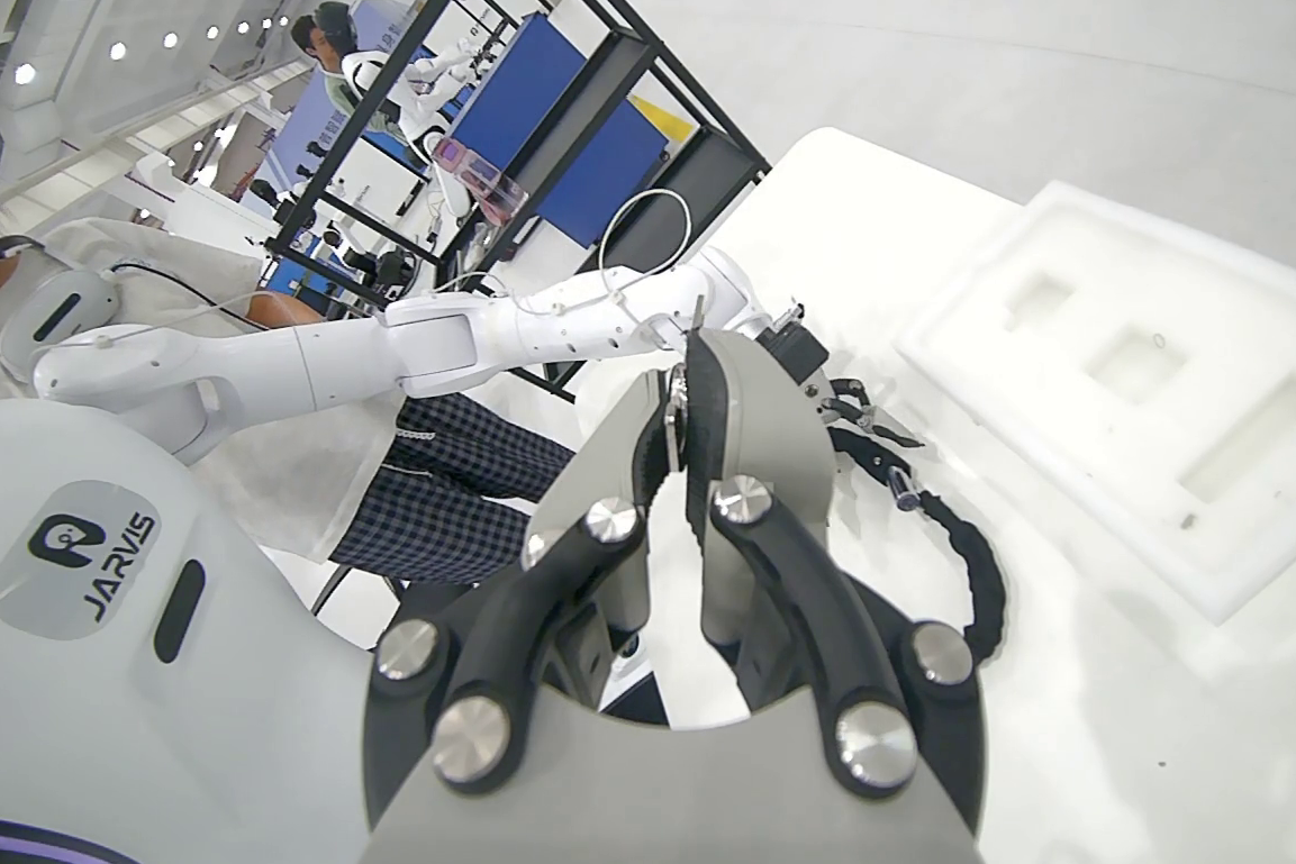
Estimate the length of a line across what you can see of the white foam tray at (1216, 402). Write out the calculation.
Real span: about 20.8 cm
Edge pixels: (1068, 493), (1268, 259)
Span in the image = sqrt((1268 - 1068)^2 + (493 - 259)^2) = 308 px
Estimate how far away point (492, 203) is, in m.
1.24
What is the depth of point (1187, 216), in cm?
95.7
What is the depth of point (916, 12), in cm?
174.9
